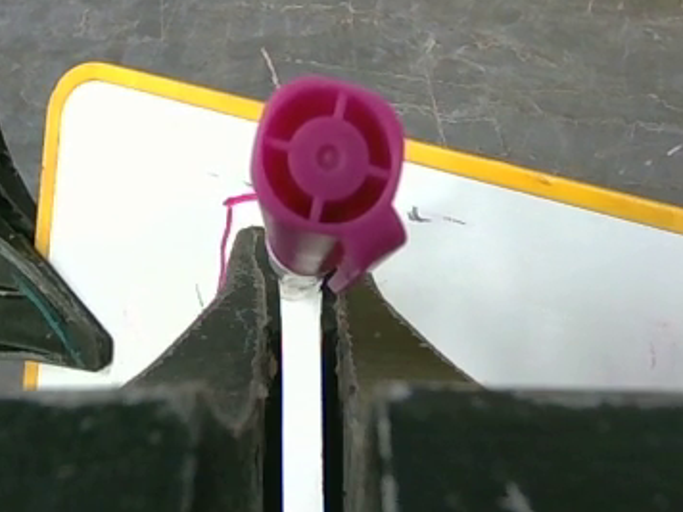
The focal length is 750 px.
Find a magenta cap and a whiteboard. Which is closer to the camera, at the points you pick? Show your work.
Magenta cap: at (329, 140), depth ≈ 6.4 cm
Whiteboard: at (545, 280), depth ≈ 19.3 cm
Comparison: 6.4 < 19.3
Closer to the camera: magenta cap
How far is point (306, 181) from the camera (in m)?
0.066
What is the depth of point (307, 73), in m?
0.432
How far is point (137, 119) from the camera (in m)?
0.240
